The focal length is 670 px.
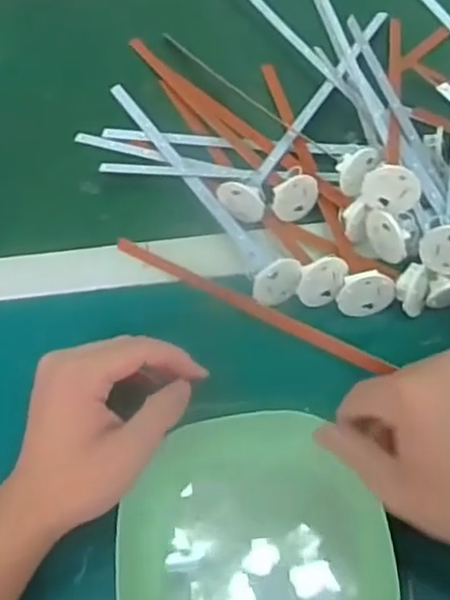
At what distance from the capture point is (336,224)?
1.635 feet

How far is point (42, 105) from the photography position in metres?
0.633

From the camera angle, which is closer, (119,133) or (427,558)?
(427,558)

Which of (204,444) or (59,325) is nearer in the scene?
(204,444)

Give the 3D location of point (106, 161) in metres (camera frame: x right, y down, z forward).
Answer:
(-0.102, -0.119, 0.573)

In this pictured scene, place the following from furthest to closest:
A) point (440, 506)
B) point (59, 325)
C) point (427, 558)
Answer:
point (59, 325)
point (427, 558)
point (440, 506)

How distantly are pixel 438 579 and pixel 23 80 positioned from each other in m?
0.560

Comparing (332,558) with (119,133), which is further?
(119,133)

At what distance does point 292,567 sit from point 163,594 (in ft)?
0.235

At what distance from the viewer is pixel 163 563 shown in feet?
1.290

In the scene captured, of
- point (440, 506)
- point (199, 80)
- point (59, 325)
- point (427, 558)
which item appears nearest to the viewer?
point (440, 506)

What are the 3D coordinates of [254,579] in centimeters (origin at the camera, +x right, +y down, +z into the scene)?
(1.6, 15.1, 38.4)

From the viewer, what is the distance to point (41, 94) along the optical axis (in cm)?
64.2

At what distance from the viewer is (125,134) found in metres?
0.594

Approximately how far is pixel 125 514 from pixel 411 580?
6.39 inches

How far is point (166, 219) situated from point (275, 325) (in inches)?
5.50

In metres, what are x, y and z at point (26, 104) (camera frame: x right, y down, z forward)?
(-0.190, -0.187, 0.634)

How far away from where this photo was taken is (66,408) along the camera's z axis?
0.363m

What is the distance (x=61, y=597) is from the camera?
0.395 meters

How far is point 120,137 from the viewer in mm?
593

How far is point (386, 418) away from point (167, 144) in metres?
0.333

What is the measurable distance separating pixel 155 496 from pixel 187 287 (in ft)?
0.490

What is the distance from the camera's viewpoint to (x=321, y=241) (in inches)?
19.64
